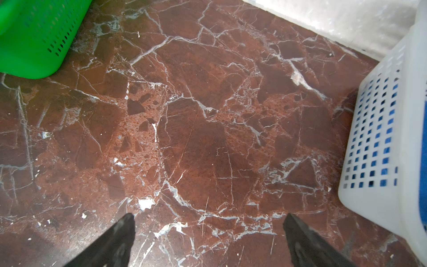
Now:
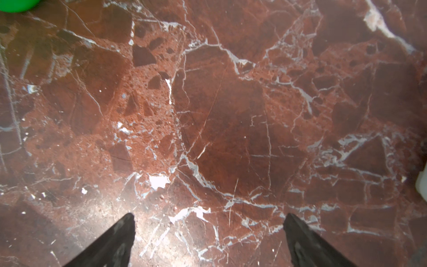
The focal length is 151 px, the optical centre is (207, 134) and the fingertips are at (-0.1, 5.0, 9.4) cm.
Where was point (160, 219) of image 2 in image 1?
[147, 235]
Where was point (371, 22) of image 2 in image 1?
[295, 80]
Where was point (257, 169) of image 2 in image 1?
[223, 189]
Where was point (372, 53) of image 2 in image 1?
[298, 100]
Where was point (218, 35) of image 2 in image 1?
[191, 90]
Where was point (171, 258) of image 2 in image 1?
out of view
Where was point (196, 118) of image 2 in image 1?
[175, 152]
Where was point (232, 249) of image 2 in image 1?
[205, 257]
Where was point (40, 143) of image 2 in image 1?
[49, 178]
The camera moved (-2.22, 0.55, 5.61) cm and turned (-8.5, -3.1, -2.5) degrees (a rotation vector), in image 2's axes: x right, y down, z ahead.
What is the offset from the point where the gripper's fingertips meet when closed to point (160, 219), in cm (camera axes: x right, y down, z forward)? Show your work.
Match in image 1: (147, 235)
Lens distortion: small, but non-square pixels can throw off triangulation
Depth by eye ~ 15.3 cm
Right of the camera ~ -4.8 cm
Down from the camera ~ 8.1 cm
From the fingertips = (right, down, depth) - fingertips = (-4.8, 8.1, 15.3) - (-0.1, 5.0, 9.4) = (-4.7, 3.1, 5.9) cm
Between the fingers? no
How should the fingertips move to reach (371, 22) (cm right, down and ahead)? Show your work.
Match in image 1: (295, 80)
Lens distortion: small
With the camera's turn undone = (295, 80) rotated by (8.5, 3.1, 2.5) degrees = (316, 55)
Parallax in x = 316 - 371 = -55 px
Pixels from centre = 316 - 207 = 109 px
Depth = (focal length * move right - pixels from centre * move ahead) / parallax = (151 * (-2.22) - 109 * 5.61) / (-55) = (-335.22 - 611.49) / (-55) = -946.71 / (-55) = 17.2 cm
Right of the camera ~ 18.7 cm
Down from the camera ~ -11.9 cm
From the fingertips = (right, down, depth) - fingertips = (18.7, -11.9, 17.2) - (-0.1, 5.0, 9.4) = (18.8, -16.9, 7.8) cm
Between the fingers? no
